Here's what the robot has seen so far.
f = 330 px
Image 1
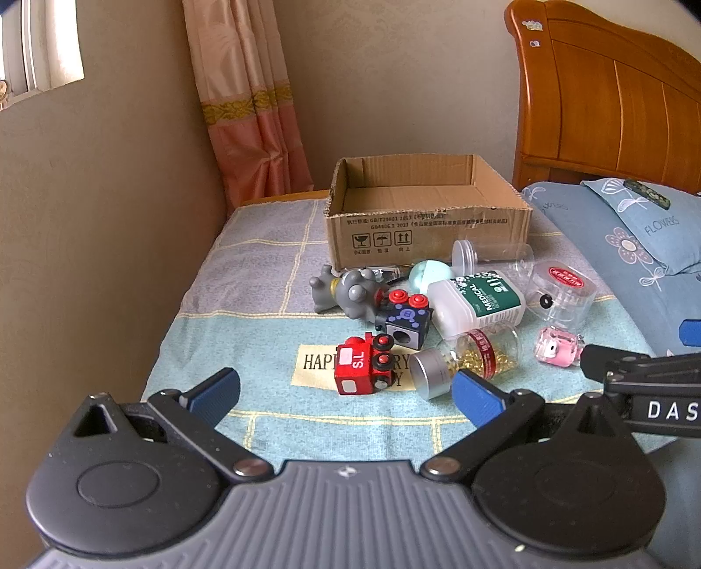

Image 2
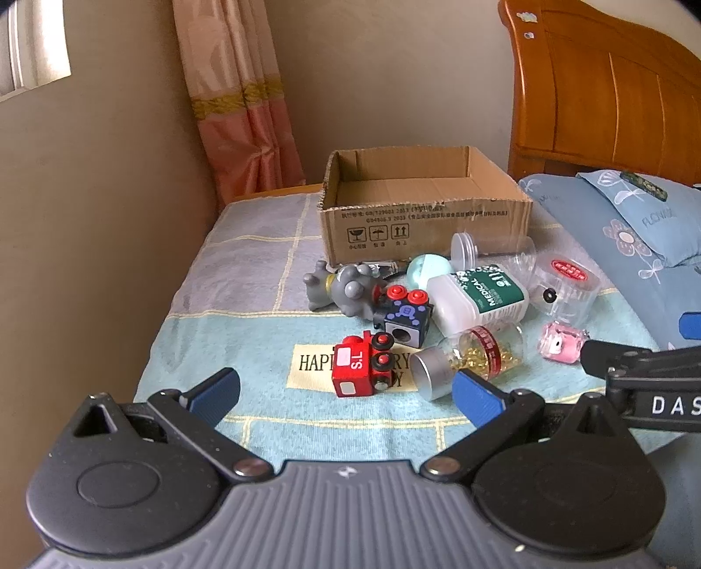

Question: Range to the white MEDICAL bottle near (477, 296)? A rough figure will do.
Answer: Somewhere near 27 cm.

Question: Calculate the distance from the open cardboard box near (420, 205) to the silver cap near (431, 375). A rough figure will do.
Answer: Somewhere around 19 cm.

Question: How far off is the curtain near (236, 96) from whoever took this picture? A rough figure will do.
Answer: It's 63 cm away.

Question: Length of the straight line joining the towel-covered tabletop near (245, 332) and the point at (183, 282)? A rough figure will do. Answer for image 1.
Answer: Approximately 47 cm.

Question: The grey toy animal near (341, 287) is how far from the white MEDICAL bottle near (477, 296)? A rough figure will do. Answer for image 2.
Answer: I get 12 cm.

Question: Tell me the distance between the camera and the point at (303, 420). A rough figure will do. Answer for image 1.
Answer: About 25 cm from the camera.

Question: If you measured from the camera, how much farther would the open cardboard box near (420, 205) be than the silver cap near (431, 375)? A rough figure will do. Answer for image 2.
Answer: by 11 cm

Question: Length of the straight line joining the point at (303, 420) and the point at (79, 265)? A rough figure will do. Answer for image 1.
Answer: 45 cm or so.

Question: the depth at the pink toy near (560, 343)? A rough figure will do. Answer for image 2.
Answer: Estimated at 24 cm.

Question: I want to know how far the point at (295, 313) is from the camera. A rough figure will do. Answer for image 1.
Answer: It's 36 cm away.

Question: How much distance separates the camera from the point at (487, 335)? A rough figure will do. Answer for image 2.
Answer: 23 cm, roughly.

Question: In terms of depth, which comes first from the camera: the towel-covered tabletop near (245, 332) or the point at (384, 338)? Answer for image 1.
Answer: The point at (384, 338) is closer to the camera.

